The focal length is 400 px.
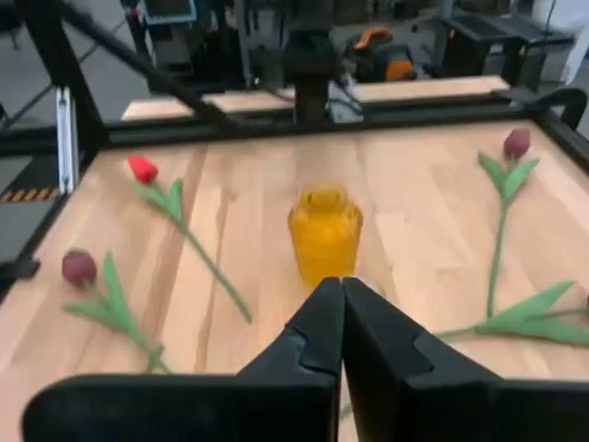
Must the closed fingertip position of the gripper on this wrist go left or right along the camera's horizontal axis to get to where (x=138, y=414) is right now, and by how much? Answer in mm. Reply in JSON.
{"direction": "left", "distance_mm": 28}

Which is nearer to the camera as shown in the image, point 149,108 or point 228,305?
point 228,305

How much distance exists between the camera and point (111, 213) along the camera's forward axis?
0.539 meters

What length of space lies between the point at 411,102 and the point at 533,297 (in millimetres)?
428

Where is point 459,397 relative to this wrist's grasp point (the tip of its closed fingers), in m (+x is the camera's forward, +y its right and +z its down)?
(-0.066, 0.004, 0.000)

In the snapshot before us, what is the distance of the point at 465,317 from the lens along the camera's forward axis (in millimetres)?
374

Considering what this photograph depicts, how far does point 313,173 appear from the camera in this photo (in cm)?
57.4

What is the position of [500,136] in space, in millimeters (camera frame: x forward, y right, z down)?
(615, 325, -133)

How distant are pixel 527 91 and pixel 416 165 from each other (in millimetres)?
289

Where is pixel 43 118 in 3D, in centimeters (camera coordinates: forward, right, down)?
(280.6, -175.4, -71.6)

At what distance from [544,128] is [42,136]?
2.716ft

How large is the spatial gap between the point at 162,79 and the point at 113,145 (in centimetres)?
15.2

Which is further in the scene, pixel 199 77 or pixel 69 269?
pixel 199 77

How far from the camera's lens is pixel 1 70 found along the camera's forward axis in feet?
11.375

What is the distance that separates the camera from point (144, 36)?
2.577 metres

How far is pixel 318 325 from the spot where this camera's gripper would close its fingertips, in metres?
0.036

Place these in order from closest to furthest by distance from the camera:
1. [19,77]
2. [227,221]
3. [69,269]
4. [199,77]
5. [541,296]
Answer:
[541,296], [69,269], [227,221], [199,77], [19,77]

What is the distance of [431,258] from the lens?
43.4 cm

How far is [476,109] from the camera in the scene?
2.146 ft

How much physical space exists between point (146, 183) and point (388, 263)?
354 mm

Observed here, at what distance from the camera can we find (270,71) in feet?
9.579

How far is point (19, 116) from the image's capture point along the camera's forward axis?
2838 millimetres

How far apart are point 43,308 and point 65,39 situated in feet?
1.222

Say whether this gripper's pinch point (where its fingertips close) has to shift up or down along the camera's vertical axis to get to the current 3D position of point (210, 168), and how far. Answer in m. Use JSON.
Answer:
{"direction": "up", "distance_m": 0.098}

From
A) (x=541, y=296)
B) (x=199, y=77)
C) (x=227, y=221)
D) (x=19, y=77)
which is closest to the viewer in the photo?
(x=541, y=296)

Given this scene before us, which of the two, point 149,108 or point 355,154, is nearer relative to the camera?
point 355,154

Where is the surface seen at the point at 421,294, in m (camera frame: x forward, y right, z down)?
(0.399, 0.130, 0.074)
